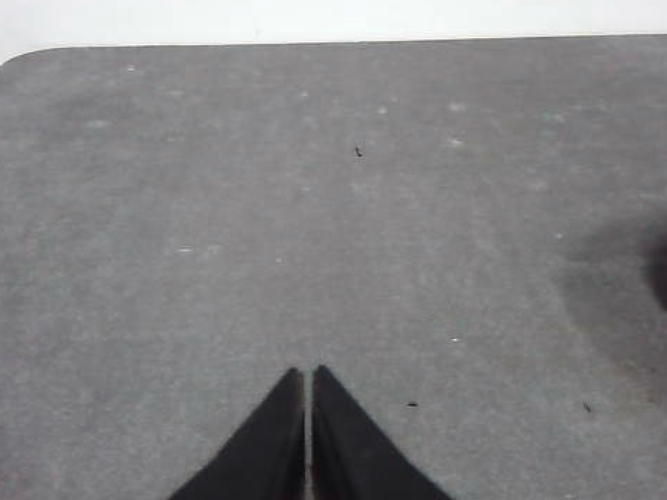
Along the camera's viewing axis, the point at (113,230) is 0.382 m out.
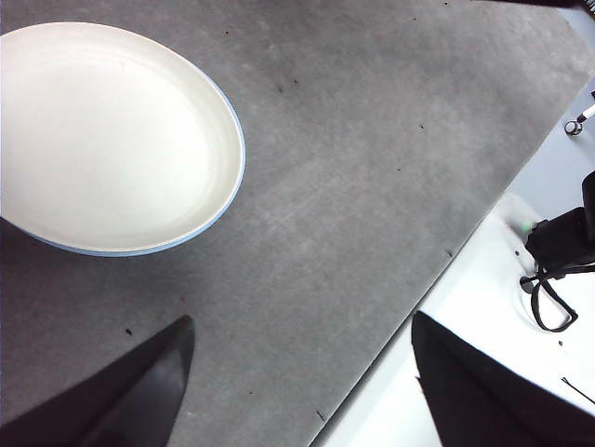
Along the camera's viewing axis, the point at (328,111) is 0.460 m out.
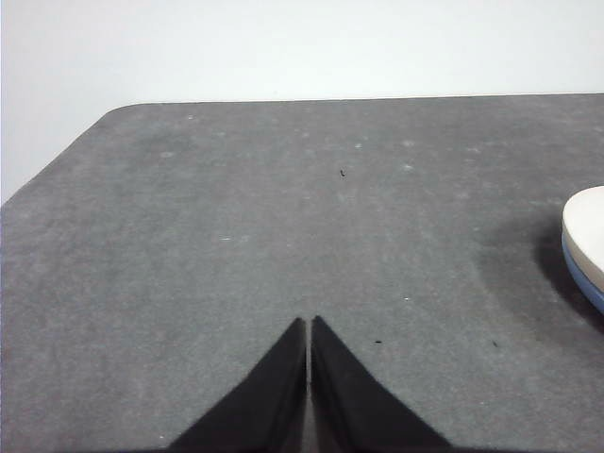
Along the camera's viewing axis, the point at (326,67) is 0.674 m out.
